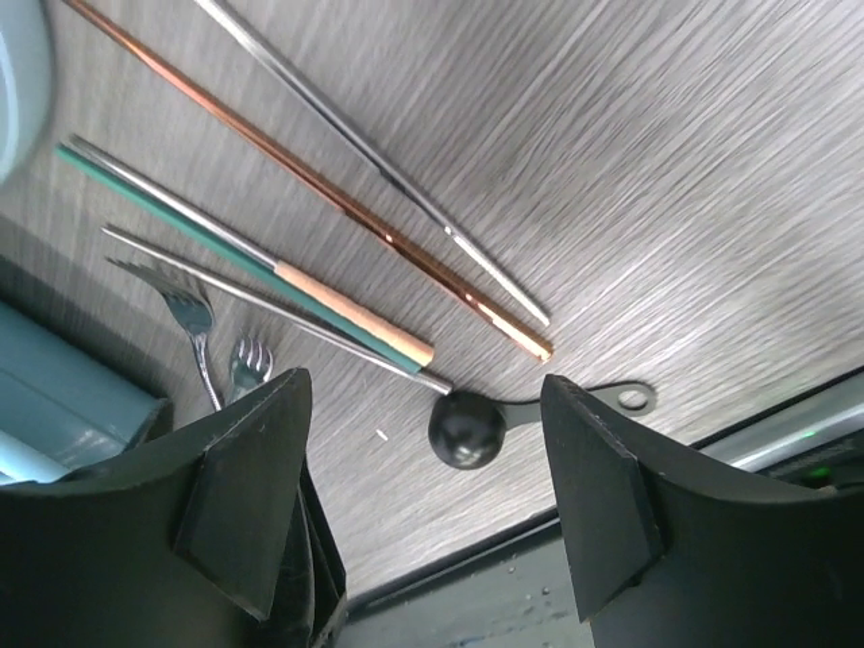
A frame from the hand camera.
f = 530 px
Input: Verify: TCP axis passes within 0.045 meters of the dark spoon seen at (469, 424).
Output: No.
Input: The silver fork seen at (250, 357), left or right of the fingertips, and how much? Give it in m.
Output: 0.096 left
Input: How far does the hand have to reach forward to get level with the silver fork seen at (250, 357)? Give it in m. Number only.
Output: 0.085
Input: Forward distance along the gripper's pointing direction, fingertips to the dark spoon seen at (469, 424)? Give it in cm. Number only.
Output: 3.7
